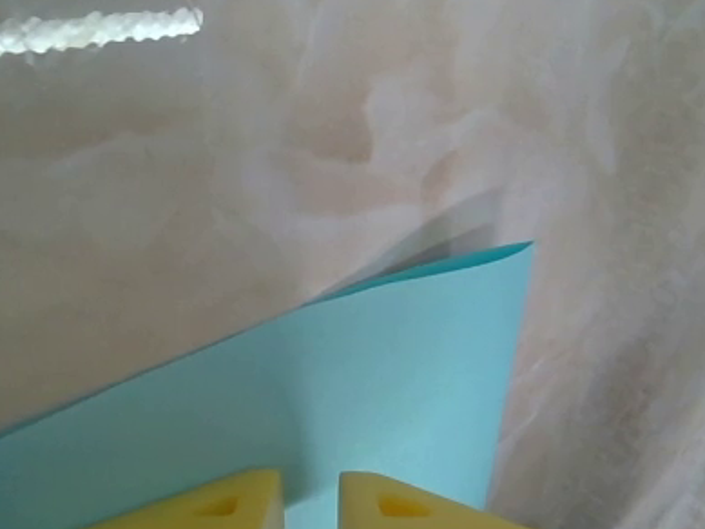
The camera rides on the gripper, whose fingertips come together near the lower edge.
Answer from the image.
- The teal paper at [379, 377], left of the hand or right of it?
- From the hand's current position, the teal paper is to the right.
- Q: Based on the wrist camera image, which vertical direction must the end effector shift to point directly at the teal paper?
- In image space, the end effector points at the teal paper after moving up.
